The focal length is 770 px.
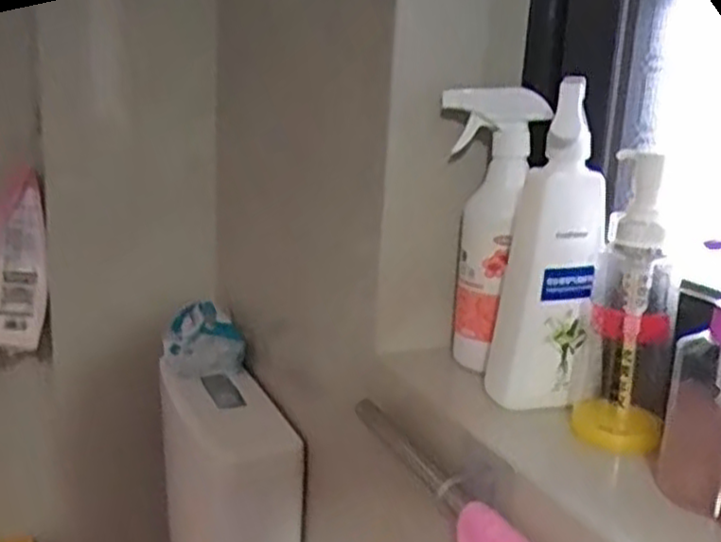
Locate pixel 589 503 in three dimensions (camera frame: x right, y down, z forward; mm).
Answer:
(151, 153, 505)

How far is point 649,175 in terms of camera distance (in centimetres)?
50.1

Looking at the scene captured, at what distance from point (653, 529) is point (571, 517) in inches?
2.00

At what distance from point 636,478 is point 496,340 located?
0.15 m

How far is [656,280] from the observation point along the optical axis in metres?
0.51

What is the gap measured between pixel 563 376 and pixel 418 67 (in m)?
0.29

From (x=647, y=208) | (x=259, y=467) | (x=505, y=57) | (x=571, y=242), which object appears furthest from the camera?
(x=259, y=467)

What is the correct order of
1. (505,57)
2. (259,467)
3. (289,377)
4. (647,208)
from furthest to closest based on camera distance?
(289,377), (259,467), (505,57), (647,208)

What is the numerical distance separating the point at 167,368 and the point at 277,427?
0.733ft

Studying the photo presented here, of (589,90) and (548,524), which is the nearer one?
(548,524)

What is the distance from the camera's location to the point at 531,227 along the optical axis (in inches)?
22.22

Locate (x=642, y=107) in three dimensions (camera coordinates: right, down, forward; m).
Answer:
(0.232, -0.134, 0.628)

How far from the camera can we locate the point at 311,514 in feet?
3.03

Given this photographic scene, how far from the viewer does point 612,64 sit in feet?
1.99

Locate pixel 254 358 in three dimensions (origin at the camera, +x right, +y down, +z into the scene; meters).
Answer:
(-0.142, 0.118, 1.034)

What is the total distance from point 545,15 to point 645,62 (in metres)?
0.09

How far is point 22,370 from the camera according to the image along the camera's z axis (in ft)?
4.72

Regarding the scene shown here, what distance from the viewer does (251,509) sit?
34.76 inches

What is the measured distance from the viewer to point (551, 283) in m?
0.56

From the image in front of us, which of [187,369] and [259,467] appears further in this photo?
[187,369]

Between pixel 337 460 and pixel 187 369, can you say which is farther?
pixel 187 369

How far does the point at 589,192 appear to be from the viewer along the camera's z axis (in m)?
0.56

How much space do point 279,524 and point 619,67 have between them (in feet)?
2.07
